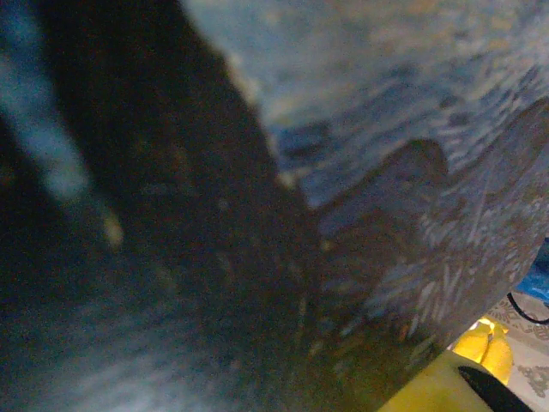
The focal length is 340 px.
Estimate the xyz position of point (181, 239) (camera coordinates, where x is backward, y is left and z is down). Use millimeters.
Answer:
(-39, 11, 4)

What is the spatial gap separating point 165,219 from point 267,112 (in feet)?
0.06

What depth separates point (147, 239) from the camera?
37mm

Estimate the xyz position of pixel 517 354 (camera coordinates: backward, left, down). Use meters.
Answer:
(-0.519, -0.377, 0.231)

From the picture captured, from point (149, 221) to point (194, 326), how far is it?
1.5cm

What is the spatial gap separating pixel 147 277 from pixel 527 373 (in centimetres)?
66.3

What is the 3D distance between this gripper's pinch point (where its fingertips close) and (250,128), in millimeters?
70

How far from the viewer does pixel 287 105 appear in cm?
4.1

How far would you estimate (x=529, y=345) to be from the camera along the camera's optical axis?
512 mm

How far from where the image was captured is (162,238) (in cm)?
3.8

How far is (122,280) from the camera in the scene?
3.7 centimetres

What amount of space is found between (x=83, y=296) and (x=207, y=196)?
1.7 cm

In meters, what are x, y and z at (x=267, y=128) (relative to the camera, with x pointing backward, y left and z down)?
(-0.041, 0.001, -0.010)

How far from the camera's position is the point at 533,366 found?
504 millimetres

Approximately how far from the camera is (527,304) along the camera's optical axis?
0.52m

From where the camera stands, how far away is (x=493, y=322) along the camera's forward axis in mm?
469

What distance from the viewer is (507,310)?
538mm

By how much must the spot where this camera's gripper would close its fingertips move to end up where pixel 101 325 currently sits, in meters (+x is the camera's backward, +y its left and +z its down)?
(0.056, 0.022, -0.021)
